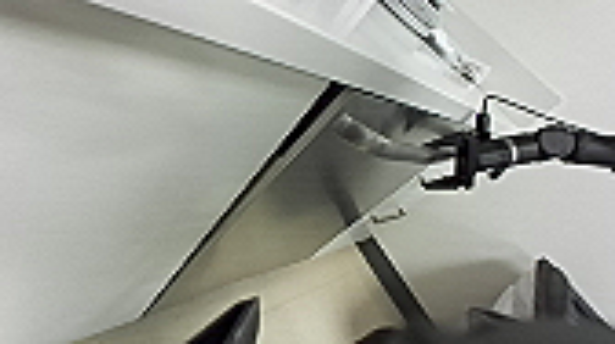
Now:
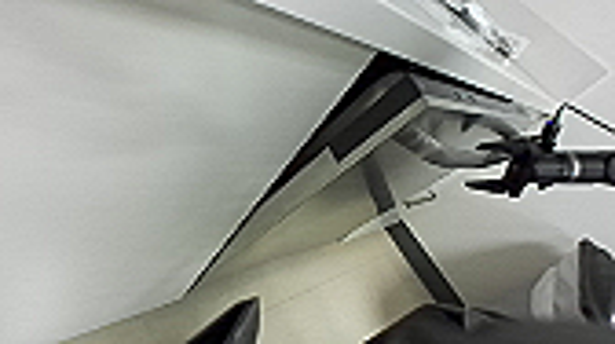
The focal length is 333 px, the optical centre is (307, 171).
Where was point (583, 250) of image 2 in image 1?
[540, 269]
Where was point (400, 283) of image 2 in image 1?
[369, 298]
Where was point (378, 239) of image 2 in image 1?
[349, 255]
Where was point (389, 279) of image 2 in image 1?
[358, 295]
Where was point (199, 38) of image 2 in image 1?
[145, 66]
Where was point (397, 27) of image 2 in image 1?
[349, 61]
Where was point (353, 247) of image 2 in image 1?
[324, 262]
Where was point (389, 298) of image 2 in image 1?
[358, 314]
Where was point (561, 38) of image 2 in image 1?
[521, 67]
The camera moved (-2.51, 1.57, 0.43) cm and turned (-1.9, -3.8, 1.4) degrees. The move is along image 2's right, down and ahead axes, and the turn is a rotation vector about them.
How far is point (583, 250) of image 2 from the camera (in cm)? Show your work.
Same point in image 1: (540, 269)
Lens distortion: small
With the camera's turn undone = (540, 269) rotated by (1.9, 3.8, -1.4) degrees = (575, 256)
Disparity in x = 575 - 583 = -8 px, too small to triangulate
Depth by eye ≈ 98.9 cm
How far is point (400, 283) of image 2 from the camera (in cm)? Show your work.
Same point in image 1: (369, 298)
Lens distortion: small
With the camera's turn undone = (369, 298) rotated by (1.9, 3.8, -1.4) degrees = (394, 285)
Disparity in x = 394 - 400 = -6 px, too small to triangulate
Depth by eye ≈ 147.8 cm
